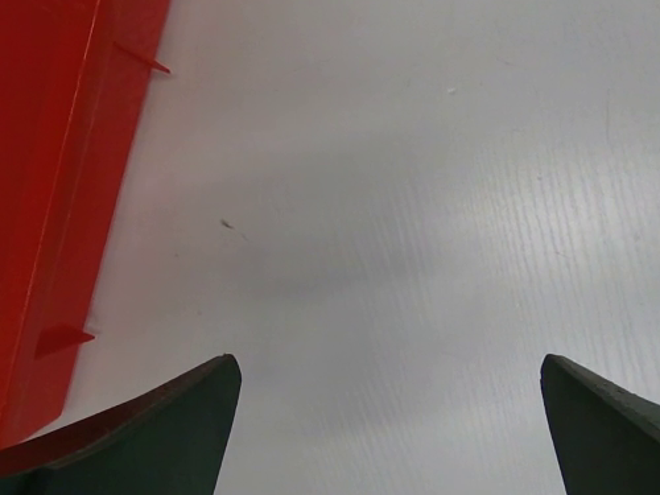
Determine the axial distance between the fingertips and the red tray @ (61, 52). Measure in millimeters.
114
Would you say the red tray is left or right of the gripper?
left
